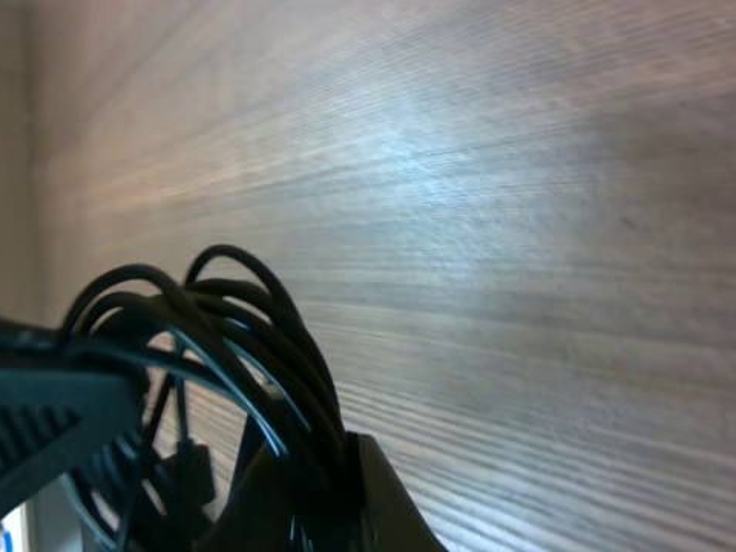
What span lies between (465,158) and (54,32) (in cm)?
72.4

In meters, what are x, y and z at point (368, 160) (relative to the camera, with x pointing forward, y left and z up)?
(0.270, 0.000, 0.063)

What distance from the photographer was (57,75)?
671mm

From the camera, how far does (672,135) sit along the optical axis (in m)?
0.175

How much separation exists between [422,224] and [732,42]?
0.427 ft

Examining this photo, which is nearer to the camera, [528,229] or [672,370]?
[672,370]

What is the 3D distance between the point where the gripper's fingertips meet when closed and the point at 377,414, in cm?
18.8

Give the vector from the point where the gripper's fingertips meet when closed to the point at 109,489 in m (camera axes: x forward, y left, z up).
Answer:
(0.032, 0.061, -0.022)

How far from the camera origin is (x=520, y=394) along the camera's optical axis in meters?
0.218

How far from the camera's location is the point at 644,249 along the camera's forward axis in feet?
0.599

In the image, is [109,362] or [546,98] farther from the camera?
[546,98]

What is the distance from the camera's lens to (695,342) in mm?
174

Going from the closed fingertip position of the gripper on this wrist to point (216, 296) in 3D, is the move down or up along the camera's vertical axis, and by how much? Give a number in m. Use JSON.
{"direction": "up", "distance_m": 0.030}

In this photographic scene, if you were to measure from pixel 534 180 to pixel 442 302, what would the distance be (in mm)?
70

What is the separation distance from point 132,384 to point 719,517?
19.0cm

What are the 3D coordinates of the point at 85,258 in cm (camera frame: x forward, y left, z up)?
(62.4, 37.2, 2.3)

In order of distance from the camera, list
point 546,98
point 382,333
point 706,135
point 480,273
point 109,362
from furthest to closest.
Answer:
1. point 382,333
2. point 480,273
3. point 546,98
4. point 706,135
5. point 109,362

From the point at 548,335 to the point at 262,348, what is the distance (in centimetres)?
14.8

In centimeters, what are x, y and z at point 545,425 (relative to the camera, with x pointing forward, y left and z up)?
(21.2, -7.3, -6.2)

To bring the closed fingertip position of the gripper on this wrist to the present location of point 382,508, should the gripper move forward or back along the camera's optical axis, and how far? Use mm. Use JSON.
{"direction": "back", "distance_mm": 29}

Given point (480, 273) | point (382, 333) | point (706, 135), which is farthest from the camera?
point (382, 333)

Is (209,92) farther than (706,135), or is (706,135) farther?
(209,92)

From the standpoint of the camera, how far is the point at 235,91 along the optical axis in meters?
0.356

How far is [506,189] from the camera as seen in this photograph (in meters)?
0.217

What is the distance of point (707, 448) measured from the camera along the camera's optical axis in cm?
17.4

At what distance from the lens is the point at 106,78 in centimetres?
53.6

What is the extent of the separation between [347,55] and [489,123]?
0.336ft
